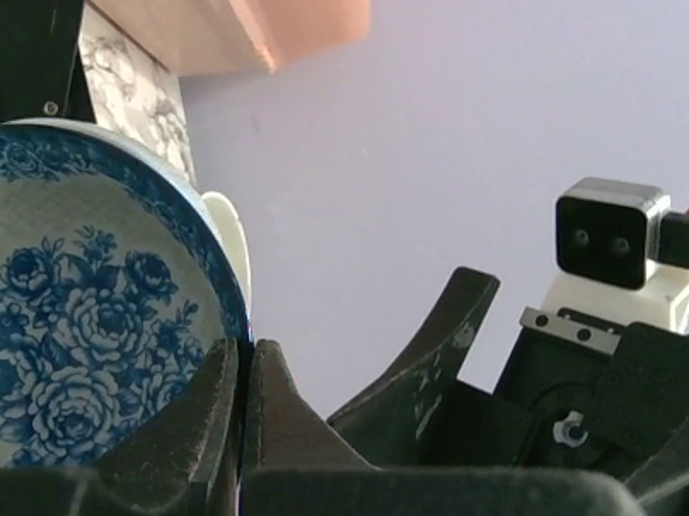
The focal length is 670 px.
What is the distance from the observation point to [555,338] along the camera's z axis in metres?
0.309

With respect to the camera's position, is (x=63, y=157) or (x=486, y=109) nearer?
(x=63, y=157)

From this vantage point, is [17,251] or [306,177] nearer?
[17,251]

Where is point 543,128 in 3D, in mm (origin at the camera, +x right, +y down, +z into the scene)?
(217, -142, 759)

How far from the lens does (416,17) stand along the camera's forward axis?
760 millimetres

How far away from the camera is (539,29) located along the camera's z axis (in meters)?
0.756

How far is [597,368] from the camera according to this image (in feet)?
0.991

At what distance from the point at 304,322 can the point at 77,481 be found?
743 mm

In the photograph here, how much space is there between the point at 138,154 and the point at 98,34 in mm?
399

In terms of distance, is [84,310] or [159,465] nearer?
[159,465]

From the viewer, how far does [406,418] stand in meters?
0.288

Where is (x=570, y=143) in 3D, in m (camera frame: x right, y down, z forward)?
(0.245, -0.125, 0.758)

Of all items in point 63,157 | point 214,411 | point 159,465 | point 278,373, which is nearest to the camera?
point 159,465

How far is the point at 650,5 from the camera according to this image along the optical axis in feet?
2.461

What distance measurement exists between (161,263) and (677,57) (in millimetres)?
740

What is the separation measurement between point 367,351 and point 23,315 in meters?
0.619

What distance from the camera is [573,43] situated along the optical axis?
2.476ft

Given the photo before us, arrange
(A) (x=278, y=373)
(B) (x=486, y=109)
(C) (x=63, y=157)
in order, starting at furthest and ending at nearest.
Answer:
(B) (x=486, y=109) → (C) (x=63, y=157) → (A) (x=278, y=373)

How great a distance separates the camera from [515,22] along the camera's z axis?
0.756 m

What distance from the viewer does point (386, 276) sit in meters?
0.770

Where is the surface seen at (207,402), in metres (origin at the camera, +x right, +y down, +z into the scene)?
(-0.021, 0.022, 0.102)

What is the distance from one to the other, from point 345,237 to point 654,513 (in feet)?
1.847

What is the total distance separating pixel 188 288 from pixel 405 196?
0.614 metres
